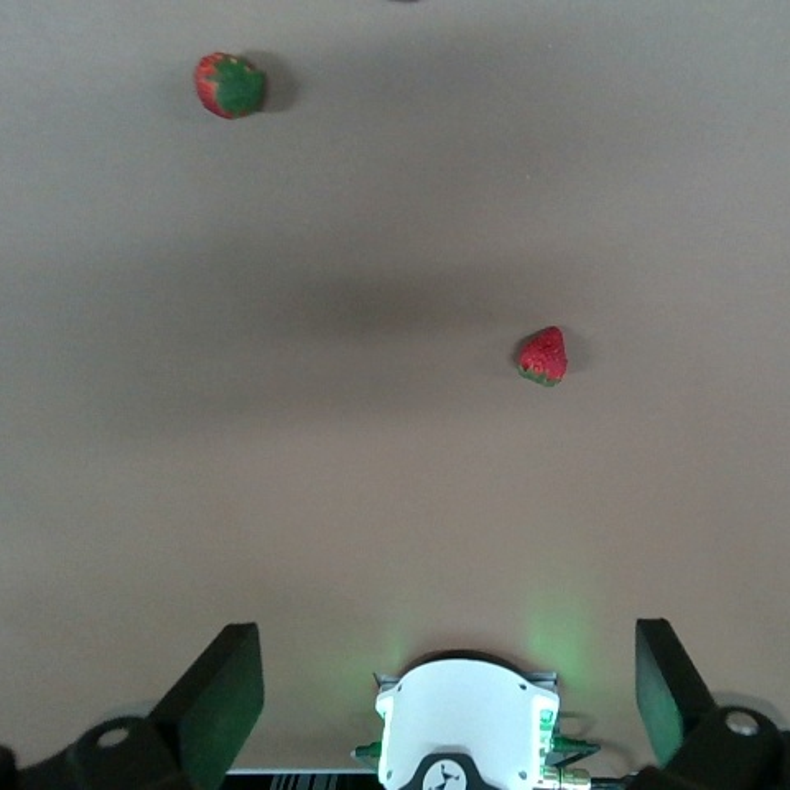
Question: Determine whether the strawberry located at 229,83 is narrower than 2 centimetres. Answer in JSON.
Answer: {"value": false}

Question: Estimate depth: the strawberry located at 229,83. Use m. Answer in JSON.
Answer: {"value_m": 0.322}

